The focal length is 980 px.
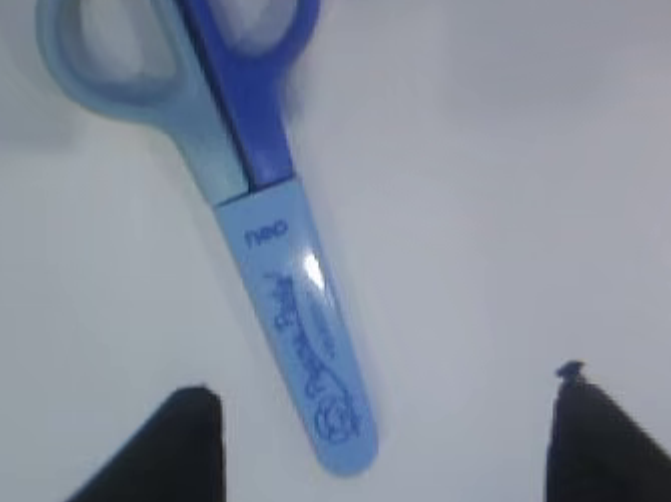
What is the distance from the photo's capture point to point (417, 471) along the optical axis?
0.750ft

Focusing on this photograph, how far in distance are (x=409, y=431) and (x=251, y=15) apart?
9.9 cm

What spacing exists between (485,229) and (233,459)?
0.244ft

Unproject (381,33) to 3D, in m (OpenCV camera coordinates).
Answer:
(0.009, -0.044, 0.197)

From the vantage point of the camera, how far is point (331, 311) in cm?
20.6

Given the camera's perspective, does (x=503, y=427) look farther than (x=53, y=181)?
Yes

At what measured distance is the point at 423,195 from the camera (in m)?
0.209

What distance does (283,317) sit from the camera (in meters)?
0.204

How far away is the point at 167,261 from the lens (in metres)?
0.203

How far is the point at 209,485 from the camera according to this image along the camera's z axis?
0.358 feet

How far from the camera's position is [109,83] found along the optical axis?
7.45 inches

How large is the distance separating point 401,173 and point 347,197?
0.013 metres

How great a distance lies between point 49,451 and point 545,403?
11.0cm

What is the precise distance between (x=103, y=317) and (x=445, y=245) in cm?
7.3

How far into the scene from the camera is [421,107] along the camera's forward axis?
20.4 centimetres

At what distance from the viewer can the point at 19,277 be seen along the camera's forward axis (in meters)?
0.198

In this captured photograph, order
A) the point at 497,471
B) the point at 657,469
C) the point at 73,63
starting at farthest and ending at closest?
the point at 497,471
the point at 73,63
the point at 657,469

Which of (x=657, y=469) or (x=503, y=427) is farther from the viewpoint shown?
(x=503, y=427)

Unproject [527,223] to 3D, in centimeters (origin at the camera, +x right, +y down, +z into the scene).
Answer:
(4.2, -0.6, 21.6)

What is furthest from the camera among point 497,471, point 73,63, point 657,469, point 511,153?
point 497,471

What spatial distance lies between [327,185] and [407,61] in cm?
3.1

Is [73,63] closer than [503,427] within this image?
Yes

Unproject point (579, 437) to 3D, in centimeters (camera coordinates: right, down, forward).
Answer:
(2.6, 1.9, 10.4)
